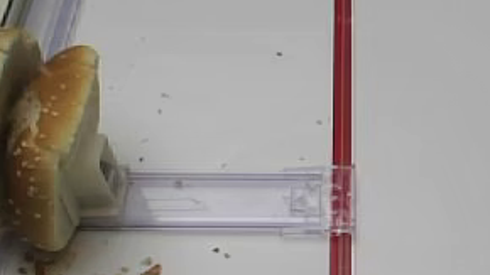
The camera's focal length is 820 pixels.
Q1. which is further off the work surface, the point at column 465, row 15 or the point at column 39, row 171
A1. the point at column 39, row 171

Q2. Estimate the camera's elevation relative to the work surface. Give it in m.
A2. 0.336 m

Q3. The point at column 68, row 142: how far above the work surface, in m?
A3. 0.080 m

